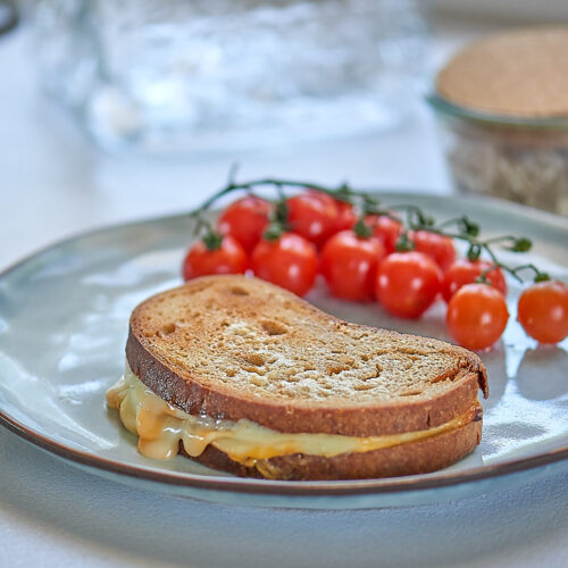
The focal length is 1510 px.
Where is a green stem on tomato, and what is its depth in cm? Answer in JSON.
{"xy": [376, 209], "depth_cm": 62.8}
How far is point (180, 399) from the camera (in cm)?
48.9
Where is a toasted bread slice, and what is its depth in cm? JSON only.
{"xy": [303, 378], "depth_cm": 49.5}
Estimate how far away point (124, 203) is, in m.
0.82
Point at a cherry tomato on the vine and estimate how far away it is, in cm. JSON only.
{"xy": [351, 265], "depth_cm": 60.6}
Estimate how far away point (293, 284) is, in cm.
61.2
